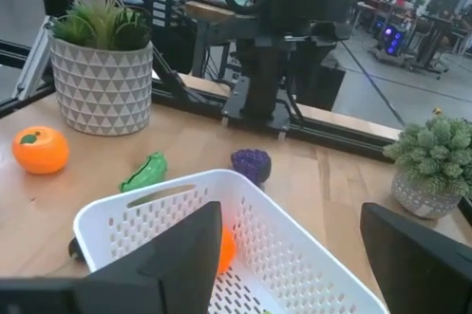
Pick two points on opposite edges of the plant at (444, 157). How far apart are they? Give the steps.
True size ≈ 10.7 cm
Edges: (439, 194), (450, 118)
Size in the image = sqrt((450 - 439)^2 + (194 - 118)^2) = 77 px
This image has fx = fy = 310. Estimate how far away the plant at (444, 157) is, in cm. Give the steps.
Distance from the camera = focal length * true size / size in the image = 310 * 10.7 / 77 = 43.1 cm
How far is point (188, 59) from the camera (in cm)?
192.7
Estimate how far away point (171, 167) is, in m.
0.428
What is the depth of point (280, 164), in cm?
50.1
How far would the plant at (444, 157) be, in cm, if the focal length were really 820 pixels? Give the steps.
Distance from the camera = focal length * true size / size in the image = 820 * 10.7 / 77 = 113.9 cm
